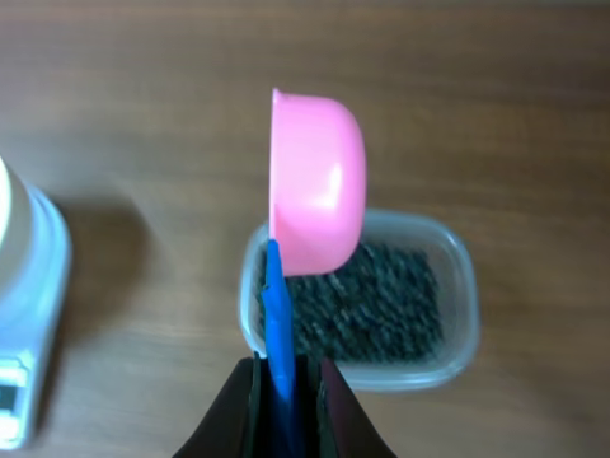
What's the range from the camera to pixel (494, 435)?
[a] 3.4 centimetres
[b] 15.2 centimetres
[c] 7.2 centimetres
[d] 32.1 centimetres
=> d
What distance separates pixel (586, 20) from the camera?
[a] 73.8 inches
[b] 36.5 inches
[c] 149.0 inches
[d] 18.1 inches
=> d
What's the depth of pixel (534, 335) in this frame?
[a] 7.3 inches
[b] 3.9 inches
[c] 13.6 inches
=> c
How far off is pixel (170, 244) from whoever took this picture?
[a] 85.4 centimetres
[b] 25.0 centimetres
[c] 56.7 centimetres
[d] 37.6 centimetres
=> d
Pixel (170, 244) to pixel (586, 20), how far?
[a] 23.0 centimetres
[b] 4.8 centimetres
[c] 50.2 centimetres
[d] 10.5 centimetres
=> c
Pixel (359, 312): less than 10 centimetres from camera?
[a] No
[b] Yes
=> a
